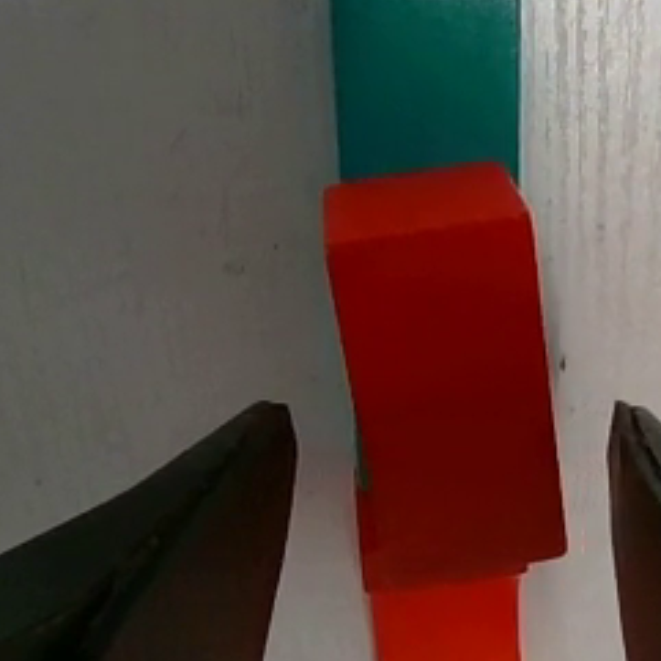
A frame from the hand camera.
Input: Which of the teal bar seen at (423, 47) or the red block seen at (434, 286) sits with a smaller gap to the image's upper border?
Output: The teal bar
Input: If you pan a magnifier downward starting at the photo's top edge, which of the teal bar seen at (423, 47) or the red block seen at (434, 286) does it pass over first?
Output: The teal bar
